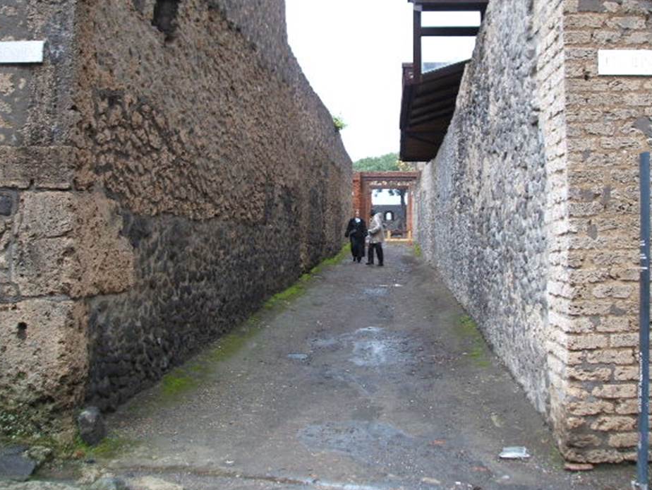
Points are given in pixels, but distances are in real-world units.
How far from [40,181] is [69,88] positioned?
626 mm

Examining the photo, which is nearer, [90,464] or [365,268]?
[90,464]

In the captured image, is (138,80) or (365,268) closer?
(138,80)

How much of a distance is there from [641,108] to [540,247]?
1.14m

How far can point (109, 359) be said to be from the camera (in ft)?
14.5

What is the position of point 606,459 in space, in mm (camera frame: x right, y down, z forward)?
(1685, 1286, 3655)

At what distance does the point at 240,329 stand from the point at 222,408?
99.5 inches

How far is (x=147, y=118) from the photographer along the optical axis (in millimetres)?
4986

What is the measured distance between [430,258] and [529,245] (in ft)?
34.5

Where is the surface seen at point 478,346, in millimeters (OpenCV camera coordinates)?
(1651, 1099, 6608)

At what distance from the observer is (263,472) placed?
3670mm

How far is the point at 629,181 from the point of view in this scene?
12.1 feet

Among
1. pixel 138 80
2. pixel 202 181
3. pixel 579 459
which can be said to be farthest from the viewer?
pixel 202 181

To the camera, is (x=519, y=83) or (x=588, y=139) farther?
(x=519, y=83)

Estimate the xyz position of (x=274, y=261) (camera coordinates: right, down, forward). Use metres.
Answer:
(-0.79, 0.25, 9.34)

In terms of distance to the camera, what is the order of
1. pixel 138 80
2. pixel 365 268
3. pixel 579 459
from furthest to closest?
1. pixel 365 268
2. pixel 138 80
3. pixel 579 459

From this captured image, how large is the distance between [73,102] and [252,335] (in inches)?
151

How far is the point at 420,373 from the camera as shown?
5.81m

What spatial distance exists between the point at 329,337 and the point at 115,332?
11.0 ft

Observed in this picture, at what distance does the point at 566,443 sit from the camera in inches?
146

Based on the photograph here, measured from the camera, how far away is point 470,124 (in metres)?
7.98

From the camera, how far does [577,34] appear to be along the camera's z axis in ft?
12.3

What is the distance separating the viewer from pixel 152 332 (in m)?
5.13
